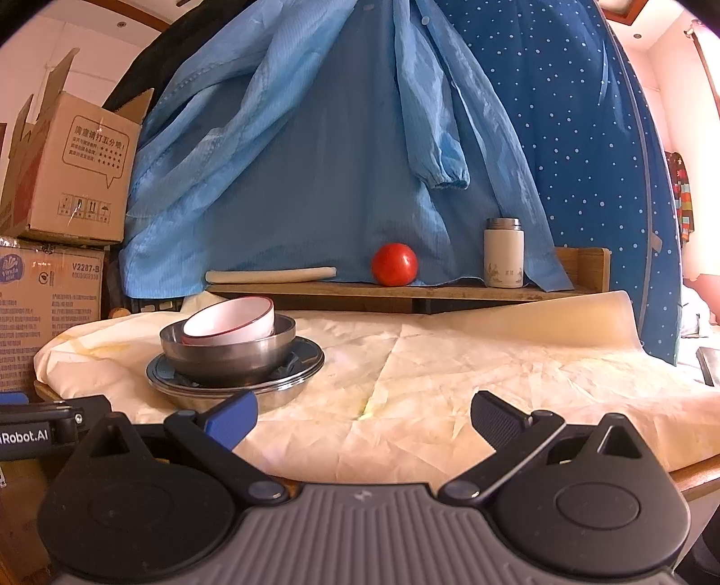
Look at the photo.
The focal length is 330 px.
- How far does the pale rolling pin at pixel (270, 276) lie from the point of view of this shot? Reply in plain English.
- Measured from the camera, the pale rolling pin at pixel (270, 276) is 55.8 cm away.
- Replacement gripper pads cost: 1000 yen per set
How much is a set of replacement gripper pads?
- 1000 yen
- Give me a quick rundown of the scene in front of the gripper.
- A table covered in creased, pale paper has a stack of bowls and dishes on its left side. Behind it, a raised wooden ledge holds a few separate items in front of blue fabric hangings. Cardboard boxes are piled at the far left.
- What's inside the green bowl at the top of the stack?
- The top bowl is white with a red rim, not green.
